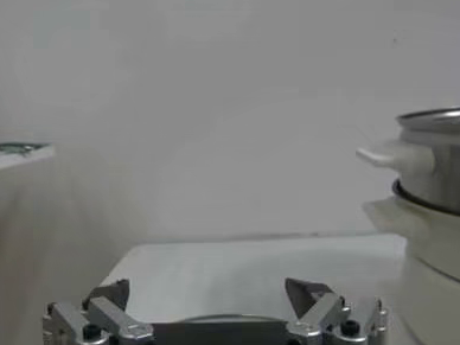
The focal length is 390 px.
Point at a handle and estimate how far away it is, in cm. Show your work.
Pixel: (396, 154)
Opposite edges: (360, 148), (434, 165)
Size in the image = √((434 - 360)² + (165 - 148)²) = 76 px
Real size ≈ 6.9 cm
Distance = focal length × real size / size in the image = 390 × 6.9 / 76 = 35.4 cm
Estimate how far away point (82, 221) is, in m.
0.79
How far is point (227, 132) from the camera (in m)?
0.70
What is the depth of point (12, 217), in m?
0.81
